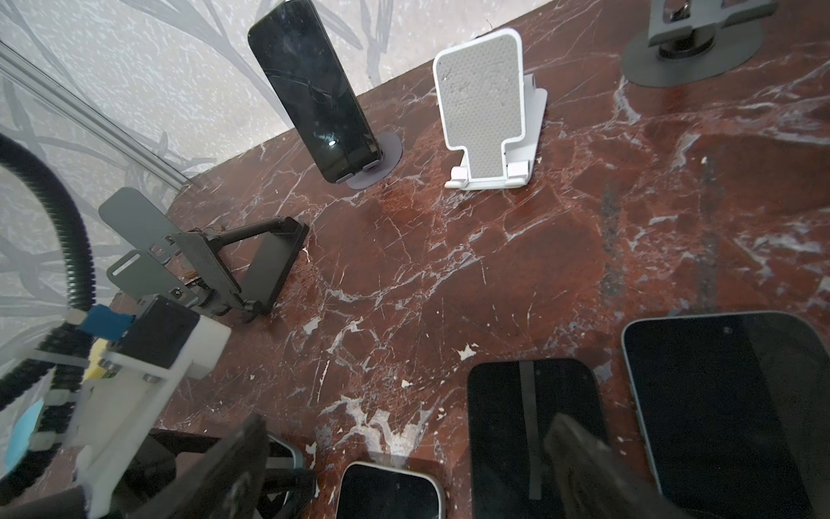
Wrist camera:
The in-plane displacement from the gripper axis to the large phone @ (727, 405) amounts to 146 millimetres to the right and 25 millimetres down.
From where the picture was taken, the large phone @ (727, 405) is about 131 millimetres away.
